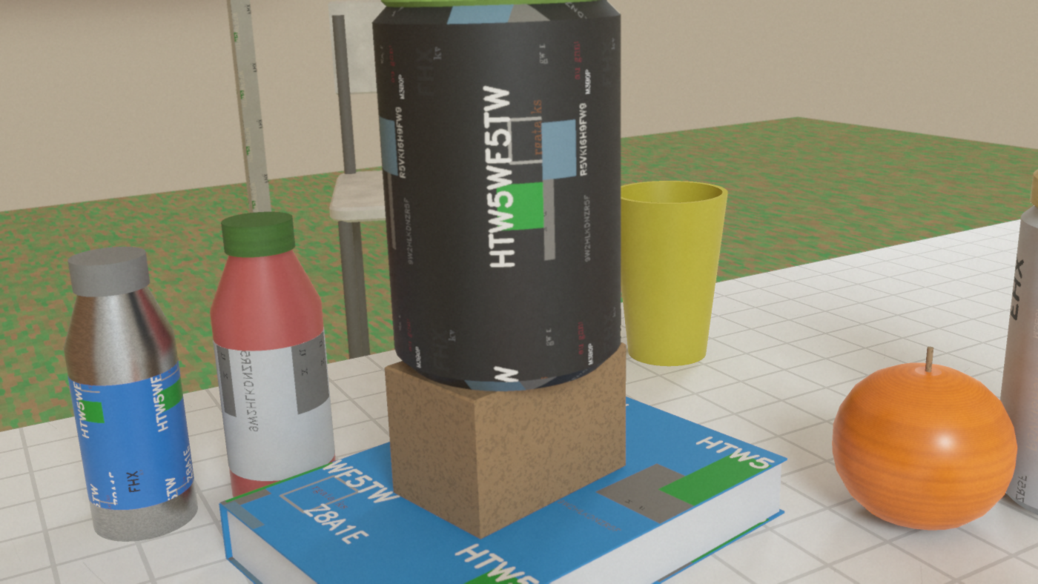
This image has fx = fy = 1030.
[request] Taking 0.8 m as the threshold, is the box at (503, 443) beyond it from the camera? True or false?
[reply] False
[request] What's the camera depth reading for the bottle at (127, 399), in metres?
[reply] 0.418 m
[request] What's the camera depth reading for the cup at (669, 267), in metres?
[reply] 0.587 m
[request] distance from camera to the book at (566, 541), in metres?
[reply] 0.375 m
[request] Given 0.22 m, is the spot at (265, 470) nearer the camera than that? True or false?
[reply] False
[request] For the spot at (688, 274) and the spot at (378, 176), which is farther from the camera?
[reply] The spot at (378, 176)
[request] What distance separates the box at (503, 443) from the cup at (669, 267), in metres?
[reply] 0.241 m
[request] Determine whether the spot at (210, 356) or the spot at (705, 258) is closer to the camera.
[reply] The spot at (705, 258)
